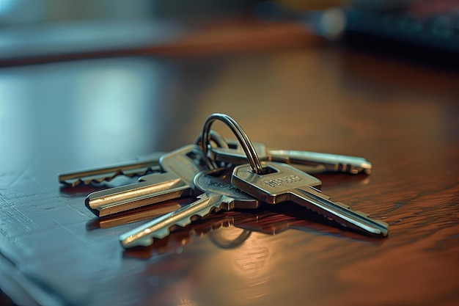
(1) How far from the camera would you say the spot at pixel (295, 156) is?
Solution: Around 12.8 inches.
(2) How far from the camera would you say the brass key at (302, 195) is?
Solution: Around 11.3 inches.
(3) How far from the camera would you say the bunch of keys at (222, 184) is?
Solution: Around 11.8 inches.
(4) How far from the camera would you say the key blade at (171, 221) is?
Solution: Around 10.8 inches.
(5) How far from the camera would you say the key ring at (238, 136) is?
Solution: Around 11.7 inches.
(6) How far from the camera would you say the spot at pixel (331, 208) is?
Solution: Around 11.2 inches.
